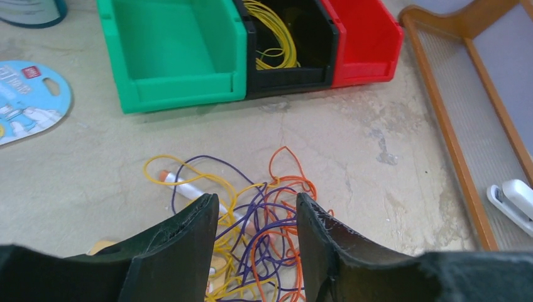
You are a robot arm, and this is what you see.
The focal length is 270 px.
You're trying to reach the blue correction-tape card. Move left or right?
Answer: left
How far away along the pointing direction is the blue correction-tape card from the gripper fingertips in cm?
Answer: 10.9
